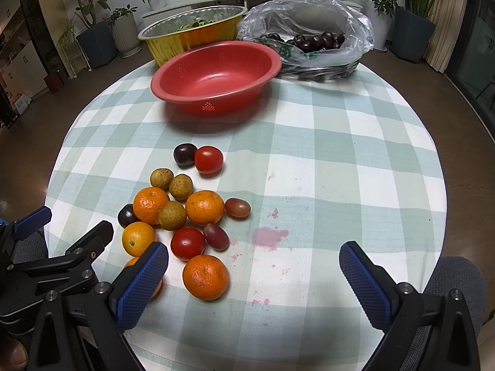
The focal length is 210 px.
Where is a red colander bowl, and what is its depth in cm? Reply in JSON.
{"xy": [217, 78], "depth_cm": 34.5}
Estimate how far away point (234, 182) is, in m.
0.230
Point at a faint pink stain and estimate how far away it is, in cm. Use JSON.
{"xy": [265, 237], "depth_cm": 19.6}
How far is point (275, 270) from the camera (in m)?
0.178
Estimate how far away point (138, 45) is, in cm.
168.1
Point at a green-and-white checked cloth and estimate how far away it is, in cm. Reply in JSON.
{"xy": [331, 164], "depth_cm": 23.7}
